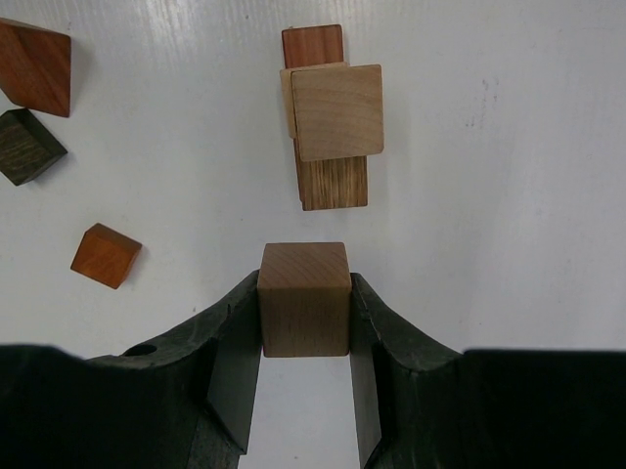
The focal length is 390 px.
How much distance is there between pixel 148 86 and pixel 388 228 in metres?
0.161

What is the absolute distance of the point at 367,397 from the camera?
0.262 feet

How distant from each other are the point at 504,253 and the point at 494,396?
24.8cm

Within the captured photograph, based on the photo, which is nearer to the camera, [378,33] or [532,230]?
[378,33]

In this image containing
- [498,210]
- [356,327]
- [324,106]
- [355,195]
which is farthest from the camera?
[498,210]

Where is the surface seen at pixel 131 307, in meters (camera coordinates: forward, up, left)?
(0.258, -0.051, 0.128)

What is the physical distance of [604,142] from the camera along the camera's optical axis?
228 millimetres

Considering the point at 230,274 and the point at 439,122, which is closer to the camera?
the point at 439,122

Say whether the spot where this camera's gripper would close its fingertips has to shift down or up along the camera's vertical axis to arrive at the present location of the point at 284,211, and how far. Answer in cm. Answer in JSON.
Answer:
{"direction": "up", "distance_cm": 3.1}

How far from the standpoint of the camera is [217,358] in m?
0.079

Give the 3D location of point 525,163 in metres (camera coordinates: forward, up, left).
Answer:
(0.232, 0.042, -0.124)

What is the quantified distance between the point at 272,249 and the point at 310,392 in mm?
195

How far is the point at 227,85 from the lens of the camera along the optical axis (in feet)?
0.680

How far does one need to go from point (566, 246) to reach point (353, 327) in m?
0.212

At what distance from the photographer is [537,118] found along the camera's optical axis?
22.1 cm

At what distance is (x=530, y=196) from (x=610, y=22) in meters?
0.100

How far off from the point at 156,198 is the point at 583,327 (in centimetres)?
31.1

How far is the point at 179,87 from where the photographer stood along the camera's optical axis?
20.7 centimetres

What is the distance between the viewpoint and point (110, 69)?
202 mm

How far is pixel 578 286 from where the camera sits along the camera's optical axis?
0.268 metres

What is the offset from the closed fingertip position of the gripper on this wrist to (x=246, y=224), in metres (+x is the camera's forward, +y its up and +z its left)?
(0.090, 0.024, 0.041)

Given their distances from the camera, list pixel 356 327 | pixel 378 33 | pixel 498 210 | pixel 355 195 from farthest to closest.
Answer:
1. pixel 498 210
2. pixel 378 33
3. pixel 355 195
4. pixel 356 327

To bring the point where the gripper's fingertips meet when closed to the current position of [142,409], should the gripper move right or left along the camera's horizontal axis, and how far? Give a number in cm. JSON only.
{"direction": "left", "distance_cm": 1.9}

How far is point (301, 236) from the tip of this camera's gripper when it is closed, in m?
0.096

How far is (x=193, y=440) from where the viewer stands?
6.9cm

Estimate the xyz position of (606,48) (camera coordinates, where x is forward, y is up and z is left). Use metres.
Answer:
(0.208, 0.101, -0.157)

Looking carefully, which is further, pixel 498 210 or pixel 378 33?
pixel 498 210
